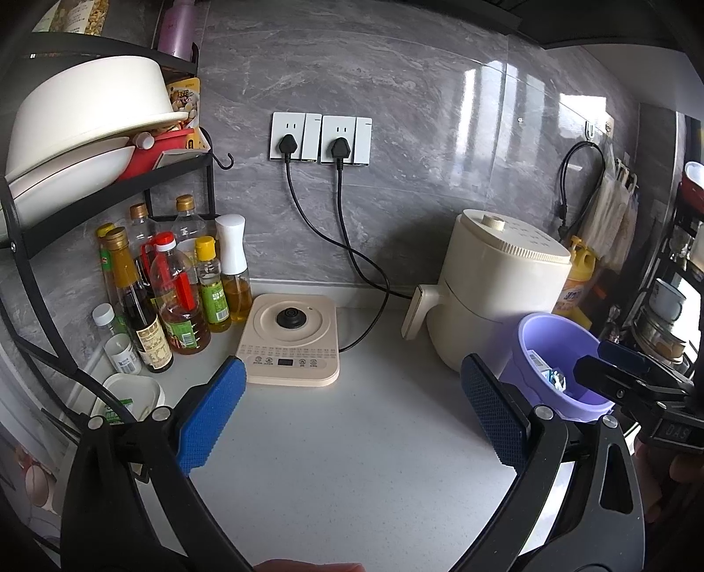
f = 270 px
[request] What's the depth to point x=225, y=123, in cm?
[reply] Around 38.6cm.
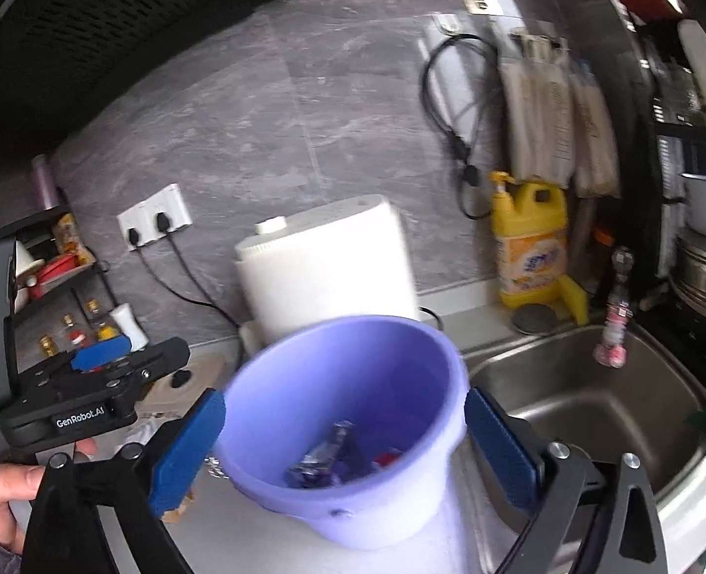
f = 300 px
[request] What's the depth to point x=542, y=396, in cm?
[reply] Around 43.7cm.
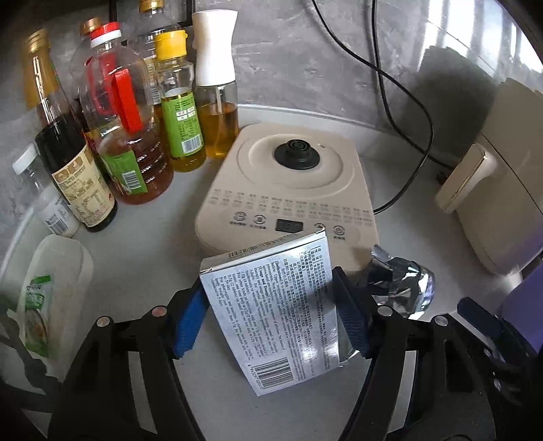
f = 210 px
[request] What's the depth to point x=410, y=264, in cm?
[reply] Around 13.5cm.
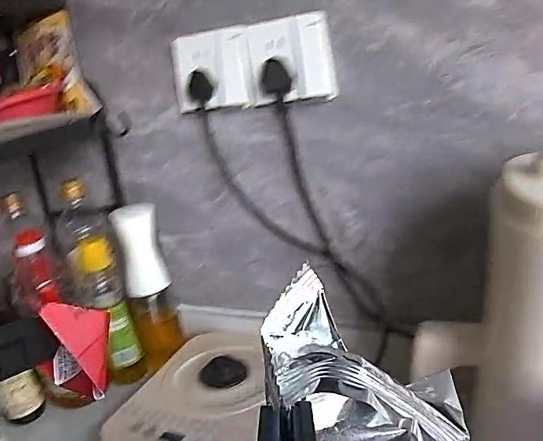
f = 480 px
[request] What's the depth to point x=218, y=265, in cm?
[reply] Around 59.2cm.
